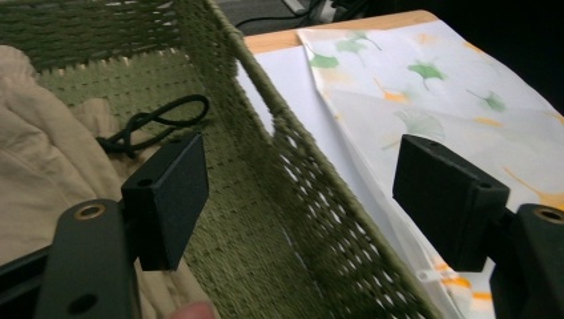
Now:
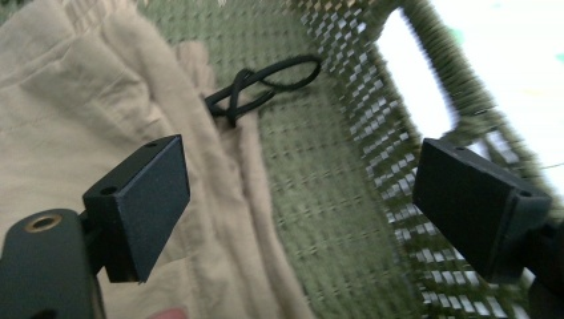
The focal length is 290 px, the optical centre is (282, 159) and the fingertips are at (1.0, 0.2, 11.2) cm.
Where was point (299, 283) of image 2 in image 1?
[205, 274]
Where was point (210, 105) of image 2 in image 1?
[111, 143]
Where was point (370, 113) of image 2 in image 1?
[245, 130]
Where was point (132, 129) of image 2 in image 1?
[37, 168]
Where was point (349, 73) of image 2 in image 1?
[228, 104]
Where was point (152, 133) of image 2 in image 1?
[53, 168]
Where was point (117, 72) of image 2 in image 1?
[19, 127]
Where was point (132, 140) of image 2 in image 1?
[39, 176]
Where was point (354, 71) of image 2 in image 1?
[230, 101]
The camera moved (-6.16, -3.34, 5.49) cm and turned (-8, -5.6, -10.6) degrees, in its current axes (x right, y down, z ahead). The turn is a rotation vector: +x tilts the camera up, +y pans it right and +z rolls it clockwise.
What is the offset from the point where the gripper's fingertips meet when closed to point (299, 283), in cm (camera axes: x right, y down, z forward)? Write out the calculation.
Same point in image 1: (205, 274)
Lens distortion: small
With the camera's turn undone = (205, 274) rotated by (8, 5.6, 10.6) degrees = (222, 215)
Shift in x = 222 - 299 = -77 px
Pixels from centre = 222 - 282 = -60 px
Depth = (focal length · move right - pixels from centre · move ahead) / shift = (290 · (-6.16) - (-60) · 5.49) / (-77) = (-1786.4 - (-329.4)) / (-77) = -1457 / (-77) = 18.9 cm
Right of the camera = (x - centre x) · depth / focal length = (299 - 282) · 18.9 / 290 = 1.1 cm
Down from the camera = (y - centre y) · depth / focal length = (283 - 159) · 18.9 / 290 = 8.1 cm
From the fingertips = (right, down, depth) - fingertips = (1.1, 8.1, 18.9) - (1.0, 0.2, 11.2) = (0.1, 7.9, 7.7) cm
If I closed now, would that point be between the fingertips? no
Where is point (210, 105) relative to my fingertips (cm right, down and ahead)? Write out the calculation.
Same point in image 1: (111, 143)
Lens distortion: small
With the camera's turn undone = (111, 143) rotated by (8, 5.6, 10.6) degrees = (153, 76)
Shift in x = 153 - 210 = -57 px
Pixels from centre = 153 - 282 = -129 px
Depth = (focal length · move right - pixels from centre · move ahead) / shift = (290 · (-6.16) - (-129) · 5.49) / (-57) = (-1786.4 - (-708.21)) / (-57) = -1078.19 / (-57) = 18.9 cm
Right of the camera = (x - centre x) · depth / focal length = (210 - 282) · 18.9 / 290 = -4.7 cm
Down from the camera = (y - centre y) · depth / focal length = (105 - 159) · 18.9 / 290 = -3.5 cm
From the fingertips = (right, down, depth) - fingertips = (-4.7, -3.5, 18.9) - (1.0, 0.2, 11.2) = (-5.7, -3.7, 7.7) cm
If I closed now, would that point be between the fingertips? no
